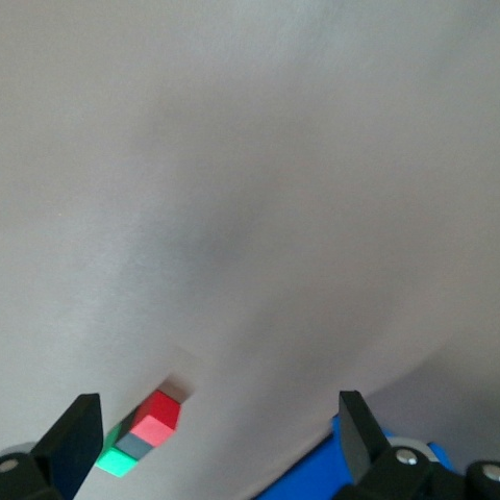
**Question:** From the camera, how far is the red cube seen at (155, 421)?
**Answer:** About 40.7 centimeters.

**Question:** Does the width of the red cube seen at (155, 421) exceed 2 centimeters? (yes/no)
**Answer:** Yes.

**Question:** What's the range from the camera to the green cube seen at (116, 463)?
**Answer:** About 43.8 centimeters.

